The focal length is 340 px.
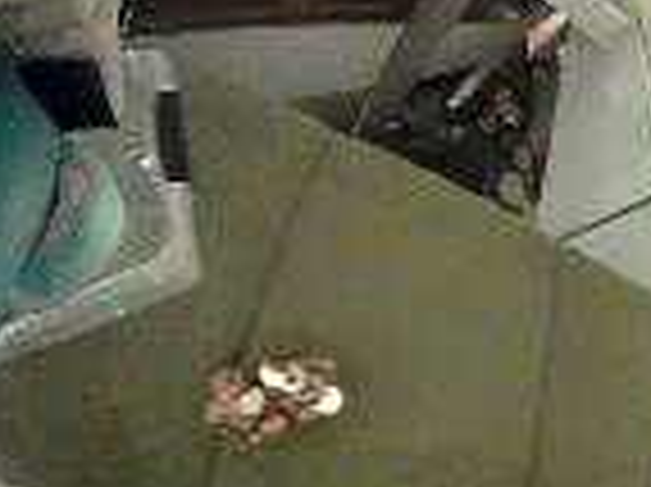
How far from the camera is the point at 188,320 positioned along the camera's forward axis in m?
0.512

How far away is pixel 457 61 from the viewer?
4.859 metres

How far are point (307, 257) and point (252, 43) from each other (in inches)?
168.02

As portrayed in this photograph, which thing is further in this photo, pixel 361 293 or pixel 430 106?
pixel 430 106

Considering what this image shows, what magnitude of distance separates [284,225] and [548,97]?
5.306 m

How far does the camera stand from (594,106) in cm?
301.7

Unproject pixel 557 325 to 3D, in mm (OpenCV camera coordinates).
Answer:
(495, 181, 610)

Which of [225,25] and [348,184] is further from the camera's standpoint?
[225,25]

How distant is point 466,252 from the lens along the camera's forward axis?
0.627 m

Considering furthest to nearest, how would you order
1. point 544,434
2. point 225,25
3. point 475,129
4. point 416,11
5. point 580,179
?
point 475,129 → point 416,11 → point 225,25 → point 580,179 → point 544,434

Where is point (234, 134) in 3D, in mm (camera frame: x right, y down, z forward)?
(-168, -190, 617)

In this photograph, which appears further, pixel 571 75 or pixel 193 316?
pixel 571 75

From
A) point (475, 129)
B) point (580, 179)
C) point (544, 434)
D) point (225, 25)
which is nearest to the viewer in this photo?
point (544, 434)

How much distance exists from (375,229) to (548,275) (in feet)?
1.366

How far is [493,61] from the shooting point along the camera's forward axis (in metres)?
4.857

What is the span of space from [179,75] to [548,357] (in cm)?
93.8

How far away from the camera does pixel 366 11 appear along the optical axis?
4008 mm

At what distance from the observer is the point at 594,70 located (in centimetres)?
326.6

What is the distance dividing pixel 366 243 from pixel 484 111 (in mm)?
5261

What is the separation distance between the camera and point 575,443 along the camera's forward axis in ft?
1.720

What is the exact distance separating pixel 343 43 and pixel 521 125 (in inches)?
112.13

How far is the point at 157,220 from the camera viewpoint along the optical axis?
1.508 feet

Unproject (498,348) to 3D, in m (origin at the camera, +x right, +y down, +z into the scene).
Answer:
(0.320, 0.203, 0.573)
